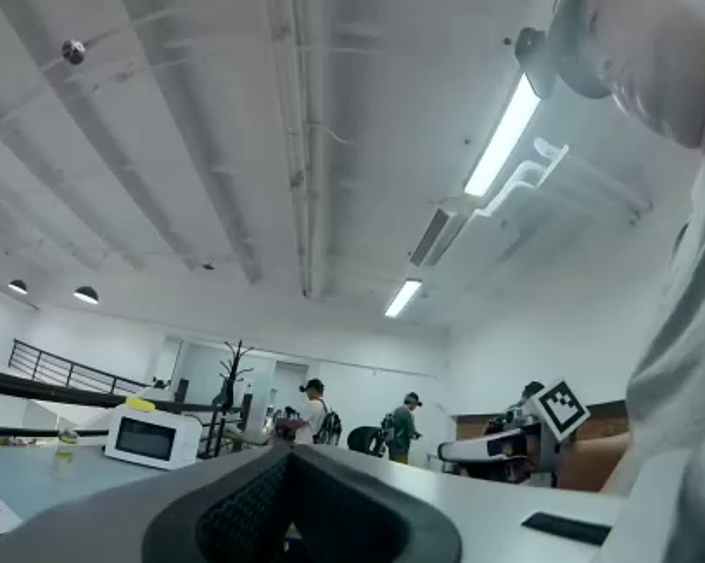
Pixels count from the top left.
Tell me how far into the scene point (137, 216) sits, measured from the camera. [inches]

137.0 in

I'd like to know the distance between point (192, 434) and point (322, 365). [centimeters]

384.9 cm

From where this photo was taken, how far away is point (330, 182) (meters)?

2.753 m

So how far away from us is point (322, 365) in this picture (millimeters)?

4675 mm

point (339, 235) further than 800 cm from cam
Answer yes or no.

no

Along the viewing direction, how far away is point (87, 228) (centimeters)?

336.6 cm

